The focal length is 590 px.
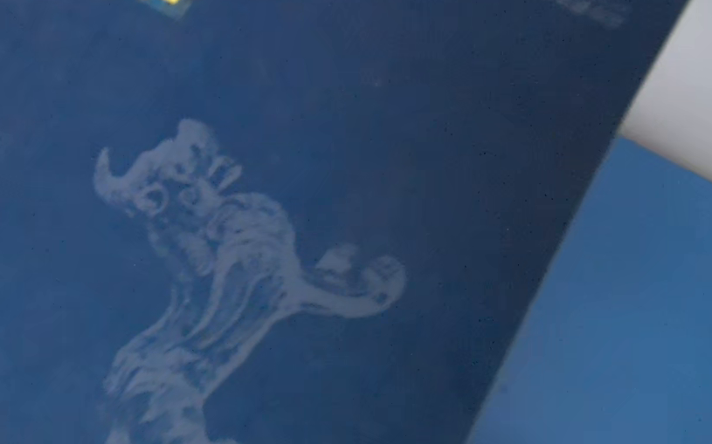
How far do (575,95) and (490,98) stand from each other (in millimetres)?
12

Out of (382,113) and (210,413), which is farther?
(382,113)

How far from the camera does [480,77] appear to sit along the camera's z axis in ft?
0.348

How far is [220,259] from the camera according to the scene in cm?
9.0

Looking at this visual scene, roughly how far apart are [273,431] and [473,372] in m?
0.029

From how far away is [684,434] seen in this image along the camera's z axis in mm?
188

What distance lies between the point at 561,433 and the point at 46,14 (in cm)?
15.9

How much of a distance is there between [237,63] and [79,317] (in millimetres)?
48

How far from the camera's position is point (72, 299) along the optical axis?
3.30 inches

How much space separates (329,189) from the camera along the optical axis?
3.82 inches

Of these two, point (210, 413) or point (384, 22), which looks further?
point (384, 22)

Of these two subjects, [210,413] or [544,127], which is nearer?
[210,413]

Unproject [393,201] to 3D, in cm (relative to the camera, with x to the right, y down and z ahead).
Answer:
(0.5, -0.3, 9.8)

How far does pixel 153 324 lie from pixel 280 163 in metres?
0.032

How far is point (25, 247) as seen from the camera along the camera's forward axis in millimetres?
85

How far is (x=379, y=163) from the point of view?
10.0cm

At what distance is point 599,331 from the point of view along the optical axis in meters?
0.196

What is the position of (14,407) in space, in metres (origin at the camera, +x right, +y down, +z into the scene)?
(-0.050, 0.026, 0.076)

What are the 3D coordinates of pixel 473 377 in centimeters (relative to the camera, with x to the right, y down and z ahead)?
(1.5, 2.1, 8.9)

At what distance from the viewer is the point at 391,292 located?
0.092 meters
